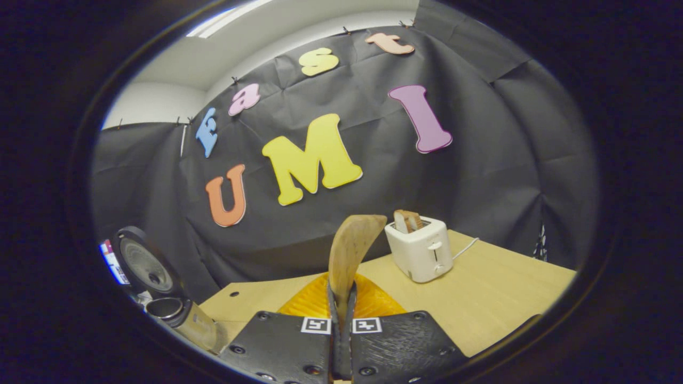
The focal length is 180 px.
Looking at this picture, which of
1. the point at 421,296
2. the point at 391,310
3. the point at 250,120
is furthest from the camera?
the point at 250,120

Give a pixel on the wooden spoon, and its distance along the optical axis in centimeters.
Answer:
[349, 256], 10.2 centimeters

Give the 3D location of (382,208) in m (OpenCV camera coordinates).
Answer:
(0.147, 0.005, 0.587)

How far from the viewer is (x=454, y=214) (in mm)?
567

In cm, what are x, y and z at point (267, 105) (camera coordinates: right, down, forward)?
(-33.8, -54.1, 65.1)

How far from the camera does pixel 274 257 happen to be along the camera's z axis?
702 millimetres

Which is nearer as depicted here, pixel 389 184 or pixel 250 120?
pixel 389 184

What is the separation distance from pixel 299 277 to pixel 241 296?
296 millimetres

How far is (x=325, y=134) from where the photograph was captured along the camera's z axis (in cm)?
58.8

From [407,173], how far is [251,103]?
2.801 ft

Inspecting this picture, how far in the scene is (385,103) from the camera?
521 mm

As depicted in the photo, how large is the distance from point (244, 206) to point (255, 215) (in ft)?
0.262

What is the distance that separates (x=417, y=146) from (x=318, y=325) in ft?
2.008

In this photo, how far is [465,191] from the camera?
1.769ft

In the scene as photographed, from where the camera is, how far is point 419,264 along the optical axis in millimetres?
374

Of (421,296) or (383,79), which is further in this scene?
(383,79)

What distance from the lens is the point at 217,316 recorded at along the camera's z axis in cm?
40.7

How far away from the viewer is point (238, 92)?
0.702 m
